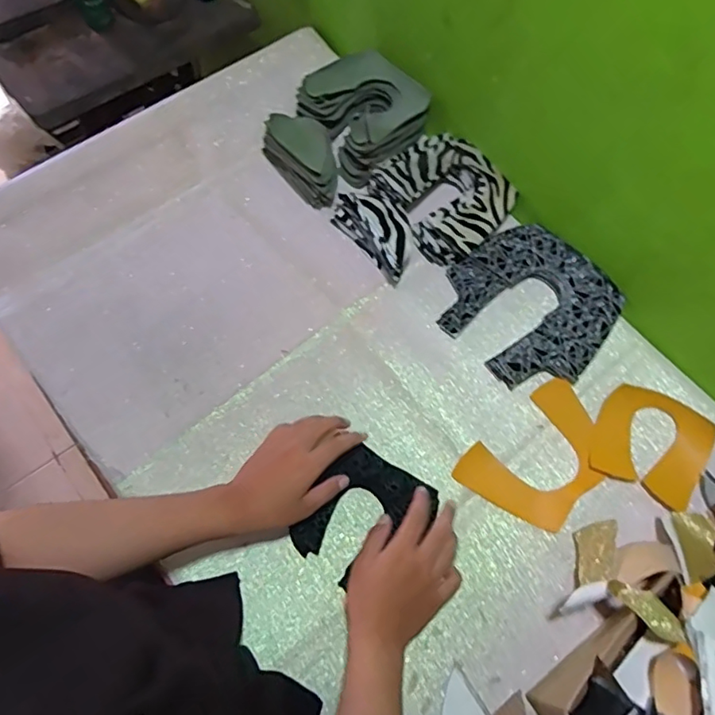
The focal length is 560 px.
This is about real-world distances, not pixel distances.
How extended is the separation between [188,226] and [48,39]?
0.426 meters

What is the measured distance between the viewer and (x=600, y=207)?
26.13 inches

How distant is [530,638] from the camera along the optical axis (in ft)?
1.835

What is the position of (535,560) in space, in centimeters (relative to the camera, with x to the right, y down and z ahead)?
(18.6, 21.3, 58.8)

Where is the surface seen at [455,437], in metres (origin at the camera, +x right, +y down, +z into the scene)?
(0.111, 0.090, 0.635)

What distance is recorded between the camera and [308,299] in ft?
2.329

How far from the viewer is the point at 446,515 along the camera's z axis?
54.1 cm

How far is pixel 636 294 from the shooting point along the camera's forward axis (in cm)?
67.0

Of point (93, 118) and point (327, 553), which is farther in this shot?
point (93, 118)

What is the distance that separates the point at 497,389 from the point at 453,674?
30.2 centimetres

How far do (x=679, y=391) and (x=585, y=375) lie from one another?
0.347 ft

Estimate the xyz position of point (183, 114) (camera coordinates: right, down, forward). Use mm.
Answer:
(-250, -350, 805)

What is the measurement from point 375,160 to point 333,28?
34.9 centimetres

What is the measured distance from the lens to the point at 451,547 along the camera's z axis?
21.21 inches

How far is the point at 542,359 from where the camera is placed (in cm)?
64.1

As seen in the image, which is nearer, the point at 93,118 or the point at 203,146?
the point at 203,146

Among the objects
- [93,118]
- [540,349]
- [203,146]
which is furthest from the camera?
[93,118]

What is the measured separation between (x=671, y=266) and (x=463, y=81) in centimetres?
33.8

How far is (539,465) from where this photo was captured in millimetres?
631

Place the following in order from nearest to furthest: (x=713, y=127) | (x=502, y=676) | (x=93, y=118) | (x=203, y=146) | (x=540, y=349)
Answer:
(x=713, y=127), (x=502, y=676), (x=540, y=349), (x=203, y=146), (x=93, y=118)

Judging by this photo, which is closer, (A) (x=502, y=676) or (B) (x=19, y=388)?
(A) (x=502, y=676)

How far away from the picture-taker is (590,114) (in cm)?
60.0

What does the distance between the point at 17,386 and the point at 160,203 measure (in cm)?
94.3
